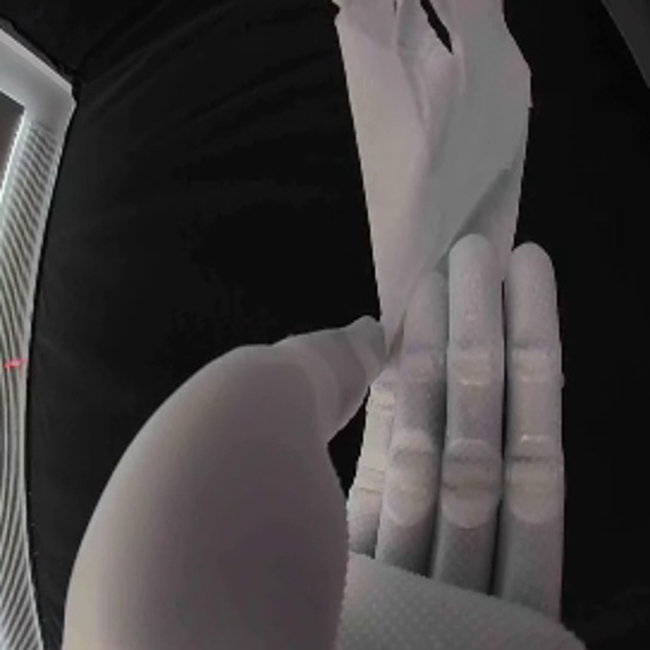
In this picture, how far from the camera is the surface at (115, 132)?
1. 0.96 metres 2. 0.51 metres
1. 0.96 metres
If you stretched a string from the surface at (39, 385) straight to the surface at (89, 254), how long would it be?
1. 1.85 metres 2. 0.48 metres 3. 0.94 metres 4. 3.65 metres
2. 0.48 metres
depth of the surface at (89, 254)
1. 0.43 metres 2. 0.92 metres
2. 0.92 metres
